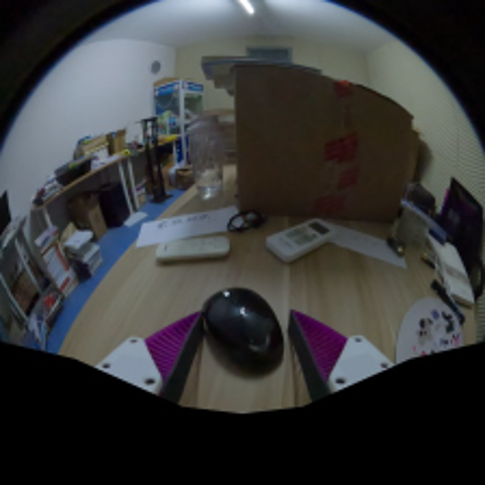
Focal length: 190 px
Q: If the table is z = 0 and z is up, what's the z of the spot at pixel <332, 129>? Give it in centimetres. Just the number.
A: 19
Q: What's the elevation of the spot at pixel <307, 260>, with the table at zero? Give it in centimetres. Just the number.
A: 0
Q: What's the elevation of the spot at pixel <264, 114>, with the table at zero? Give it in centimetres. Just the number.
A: 21
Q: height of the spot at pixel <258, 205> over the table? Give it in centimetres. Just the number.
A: 2
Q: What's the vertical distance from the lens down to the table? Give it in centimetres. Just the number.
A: 19
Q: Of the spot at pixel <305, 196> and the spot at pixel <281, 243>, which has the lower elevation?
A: spot at pixel <281, 243>
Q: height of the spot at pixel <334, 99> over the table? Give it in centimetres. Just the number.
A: 26
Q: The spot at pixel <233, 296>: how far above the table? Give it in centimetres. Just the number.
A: 4
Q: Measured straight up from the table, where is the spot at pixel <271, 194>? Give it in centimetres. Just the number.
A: 5
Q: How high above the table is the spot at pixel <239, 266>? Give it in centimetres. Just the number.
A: 0
